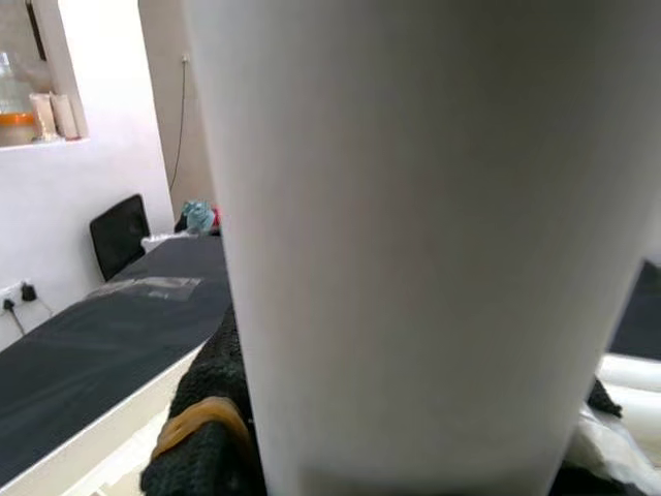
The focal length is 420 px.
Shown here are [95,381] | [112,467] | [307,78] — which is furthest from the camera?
[95,381]

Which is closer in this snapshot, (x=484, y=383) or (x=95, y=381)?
(x=484, y=383)

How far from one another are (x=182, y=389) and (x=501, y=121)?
2.63 inches

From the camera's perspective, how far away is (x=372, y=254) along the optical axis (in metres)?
0.051

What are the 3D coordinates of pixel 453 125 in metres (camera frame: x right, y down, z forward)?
(0.014, -0.013, 0.047)

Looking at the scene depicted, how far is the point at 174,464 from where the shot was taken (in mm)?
65

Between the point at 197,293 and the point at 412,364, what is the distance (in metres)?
0.538

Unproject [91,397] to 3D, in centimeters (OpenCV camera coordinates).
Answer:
(-21.4, 13.7, 36.5)

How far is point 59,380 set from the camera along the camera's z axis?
15.28 inches

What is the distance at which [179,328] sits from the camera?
18.59 inches

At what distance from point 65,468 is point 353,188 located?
29.2cm

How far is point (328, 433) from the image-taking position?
0.200 feet

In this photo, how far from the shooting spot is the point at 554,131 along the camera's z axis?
0.048 meters

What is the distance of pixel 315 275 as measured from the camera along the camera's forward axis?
2.10 inches

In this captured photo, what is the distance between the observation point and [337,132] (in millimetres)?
49

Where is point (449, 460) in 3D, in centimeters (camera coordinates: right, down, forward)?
(1.7, 3.2, 6.1)

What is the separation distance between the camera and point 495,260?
5.1cm

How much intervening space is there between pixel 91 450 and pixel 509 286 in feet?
0.988

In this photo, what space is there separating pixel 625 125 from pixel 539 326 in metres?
0.026

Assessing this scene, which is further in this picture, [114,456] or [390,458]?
[114,456]

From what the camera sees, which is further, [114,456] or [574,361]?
[114,456]

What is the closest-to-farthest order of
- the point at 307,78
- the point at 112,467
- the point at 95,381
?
the point at 307,78 → the point at 112,467 → the point at 95,381
